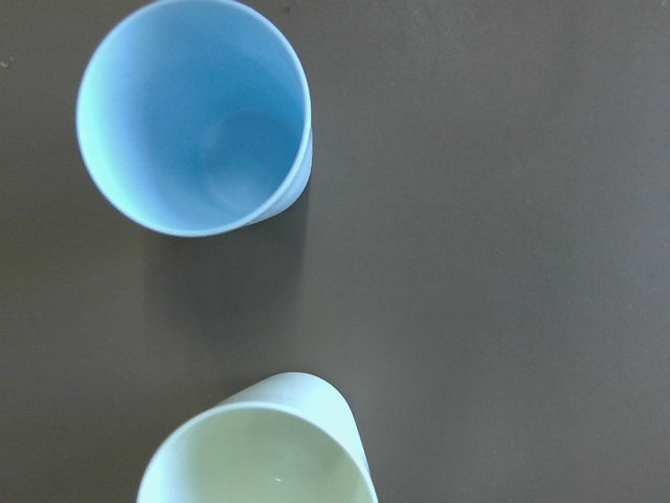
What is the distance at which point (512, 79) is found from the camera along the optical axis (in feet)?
0.75

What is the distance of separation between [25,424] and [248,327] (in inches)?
4.92

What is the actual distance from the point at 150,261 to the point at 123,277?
16 millimetres

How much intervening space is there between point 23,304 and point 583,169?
0.922 feet

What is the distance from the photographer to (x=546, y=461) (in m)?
0.23

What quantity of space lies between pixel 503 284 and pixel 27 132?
0.25 meters

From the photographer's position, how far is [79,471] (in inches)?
9.48

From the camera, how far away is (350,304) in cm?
23.2

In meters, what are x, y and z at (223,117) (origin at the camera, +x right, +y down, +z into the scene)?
(-0.055, -0.064, 0.235)

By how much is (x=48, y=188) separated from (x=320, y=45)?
0.15 m

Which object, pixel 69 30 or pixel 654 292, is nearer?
pixel 654 292

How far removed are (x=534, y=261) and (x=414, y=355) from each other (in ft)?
0.23

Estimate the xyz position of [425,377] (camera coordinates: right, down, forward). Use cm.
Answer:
(4.2, 6.0, 22.9)

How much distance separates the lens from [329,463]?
231mm

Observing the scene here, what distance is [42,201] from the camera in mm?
244

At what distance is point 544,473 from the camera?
0.23 meters

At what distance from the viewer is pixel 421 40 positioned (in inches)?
9.10

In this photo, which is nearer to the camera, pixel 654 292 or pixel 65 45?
pixel 654 292

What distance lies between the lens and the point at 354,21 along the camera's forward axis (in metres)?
0.23

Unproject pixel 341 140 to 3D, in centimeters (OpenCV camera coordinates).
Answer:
(0.3, -5.3, 23.3)
